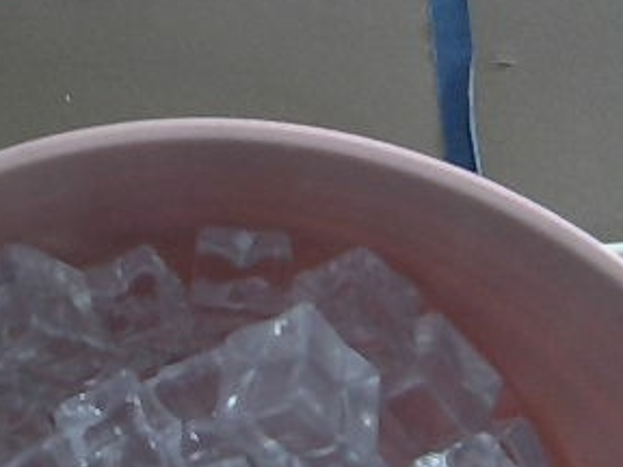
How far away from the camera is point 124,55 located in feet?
0.838

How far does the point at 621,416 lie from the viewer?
0.186 meters

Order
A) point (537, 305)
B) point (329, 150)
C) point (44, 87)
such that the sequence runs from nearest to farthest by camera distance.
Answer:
point (329, 150) → point (537, 305) → point (44, 87)

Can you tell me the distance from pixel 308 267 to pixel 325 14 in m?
0.089

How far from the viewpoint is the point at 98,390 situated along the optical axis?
19.4 cm

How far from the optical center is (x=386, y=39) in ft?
0.857

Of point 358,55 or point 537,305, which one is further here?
point 358,55

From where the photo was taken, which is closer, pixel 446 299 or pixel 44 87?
pixel 446 299

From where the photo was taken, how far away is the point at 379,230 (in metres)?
0.184

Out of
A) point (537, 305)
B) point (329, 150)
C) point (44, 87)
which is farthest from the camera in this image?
point (44, 87)

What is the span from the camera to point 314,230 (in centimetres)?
19.1

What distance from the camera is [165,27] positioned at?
257 millimetres

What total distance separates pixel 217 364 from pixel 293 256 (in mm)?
26

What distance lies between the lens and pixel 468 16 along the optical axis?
0.865 feet

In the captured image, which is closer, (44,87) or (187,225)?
(187,225)

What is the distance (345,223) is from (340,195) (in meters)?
0.013

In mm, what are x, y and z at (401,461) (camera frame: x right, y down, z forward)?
(17, 43, 199)

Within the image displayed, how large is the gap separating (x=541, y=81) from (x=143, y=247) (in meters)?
0.121

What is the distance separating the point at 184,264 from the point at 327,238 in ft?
0.095

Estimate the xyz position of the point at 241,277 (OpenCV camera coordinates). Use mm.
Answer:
(-14, 9, 199)

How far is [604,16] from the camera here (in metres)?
0.267

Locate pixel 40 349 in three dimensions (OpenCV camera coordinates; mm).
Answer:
(-53, 23, 192)

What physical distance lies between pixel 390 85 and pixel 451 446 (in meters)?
0.099
